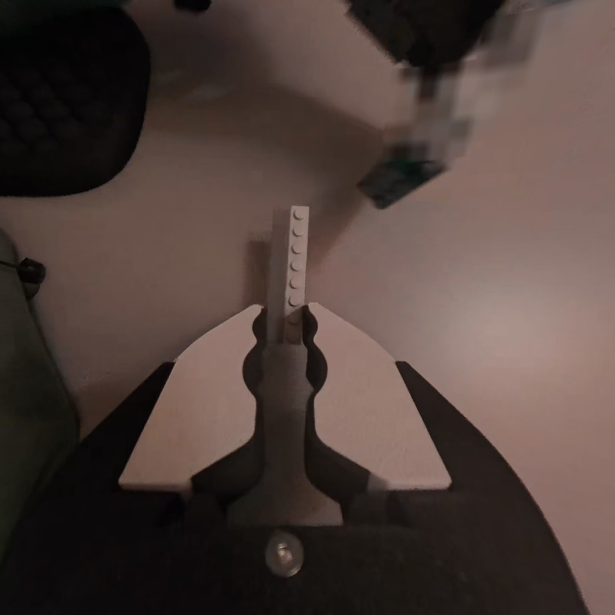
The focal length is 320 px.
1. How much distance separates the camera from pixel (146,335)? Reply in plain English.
Close to 17.6 centimetres.
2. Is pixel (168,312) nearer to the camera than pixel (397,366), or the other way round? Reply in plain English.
Going with pixel (397,366).
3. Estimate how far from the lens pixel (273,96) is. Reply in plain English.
I'd estimate 20.2 centimetres.
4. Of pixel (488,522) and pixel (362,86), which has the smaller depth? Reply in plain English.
The closer one is pixel (488,522).
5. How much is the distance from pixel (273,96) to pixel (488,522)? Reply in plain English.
Best guess: 22.6 centimetres.
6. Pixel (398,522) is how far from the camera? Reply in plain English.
I'd estimate 6.0 centimetres.
